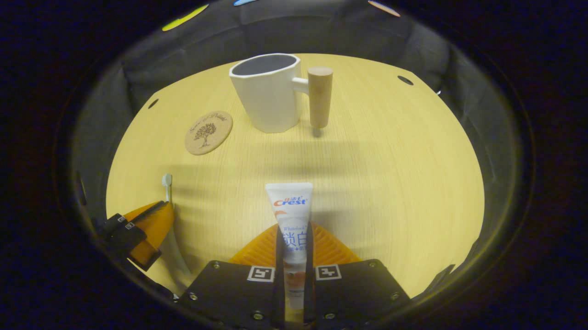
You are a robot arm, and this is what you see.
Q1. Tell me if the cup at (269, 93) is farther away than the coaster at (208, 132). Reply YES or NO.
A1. NO

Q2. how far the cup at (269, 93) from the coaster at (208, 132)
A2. Roughly 13.7 cm

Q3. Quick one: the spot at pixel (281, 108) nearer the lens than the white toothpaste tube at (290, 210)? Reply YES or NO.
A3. NO

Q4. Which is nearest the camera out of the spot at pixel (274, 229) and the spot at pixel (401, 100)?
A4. The spot at pixel (274, 229)

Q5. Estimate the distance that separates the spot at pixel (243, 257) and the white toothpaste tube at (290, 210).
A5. Roughly 6.6 cm

